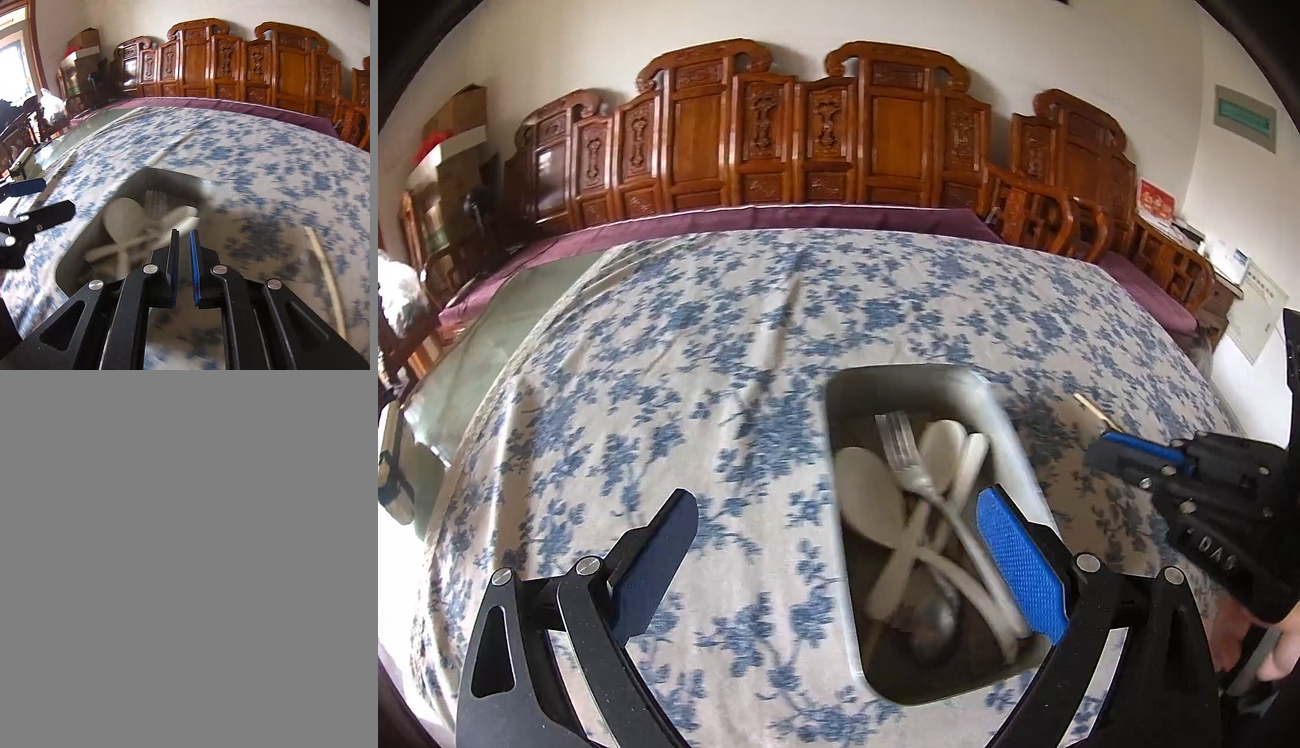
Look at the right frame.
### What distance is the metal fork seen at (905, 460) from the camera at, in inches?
8.9 in

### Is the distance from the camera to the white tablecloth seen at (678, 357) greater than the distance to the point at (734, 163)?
no

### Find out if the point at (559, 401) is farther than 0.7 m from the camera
no

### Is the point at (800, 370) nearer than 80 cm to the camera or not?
yes

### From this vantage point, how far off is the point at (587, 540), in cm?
18.8 cm

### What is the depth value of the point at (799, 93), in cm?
87.7 cm

